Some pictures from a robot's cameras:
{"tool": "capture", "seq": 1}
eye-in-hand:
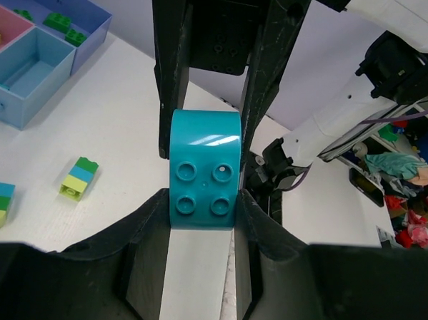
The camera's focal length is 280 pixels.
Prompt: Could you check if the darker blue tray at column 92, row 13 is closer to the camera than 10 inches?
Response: no

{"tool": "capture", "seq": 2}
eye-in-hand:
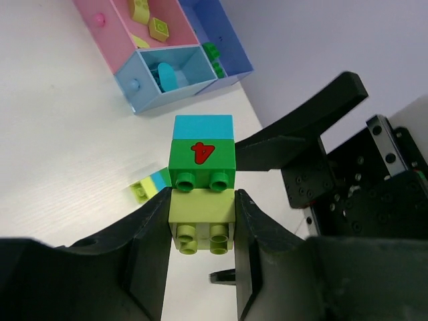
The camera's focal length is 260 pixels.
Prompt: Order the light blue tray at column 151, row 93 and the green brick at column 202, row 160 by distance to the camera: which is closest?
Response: The green brick, by the look of it.

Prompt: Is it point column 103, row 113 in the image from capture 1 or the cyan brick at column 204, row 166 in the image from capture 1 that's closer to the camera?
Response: The cyan brick at column 204, row 166 in the image from capture 1 is closer to the camera.

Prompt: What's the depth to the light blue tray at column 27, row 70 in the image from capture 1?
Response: About 19.8 inches from the camera.

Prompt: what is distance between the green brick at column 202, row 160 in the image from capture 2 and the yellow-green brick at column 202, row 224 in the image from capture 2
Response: I'd say 1.1 inches.

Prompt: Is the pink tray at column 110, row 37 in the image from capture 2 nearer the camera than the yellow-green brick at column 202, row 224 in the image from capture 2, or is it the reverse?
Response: It looks like the yellow-green brick is nearer.

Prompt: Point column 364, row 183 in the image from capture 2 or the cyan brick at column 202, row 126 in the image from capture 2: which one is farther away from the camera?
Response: Point column 364, row 183 in the image from capture 2.

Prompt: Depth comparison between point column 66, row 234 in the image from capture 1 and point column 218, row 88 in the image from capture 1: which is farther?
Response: Point column 218, row 88 in the image from capture 1 is further.

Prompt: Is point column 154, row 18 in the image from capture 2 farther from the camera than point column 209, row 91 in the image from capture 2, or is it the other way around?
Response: Point column 209, row 91 in the image from capture 2, it's more distant.

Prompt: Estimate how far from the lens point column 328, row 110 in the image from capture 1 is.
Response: I'd say 18.7 inches.

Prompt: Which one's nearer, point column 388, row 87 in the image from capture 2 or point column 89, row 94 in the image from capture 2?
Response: Point column 89, row 94 in the image from capture 2.

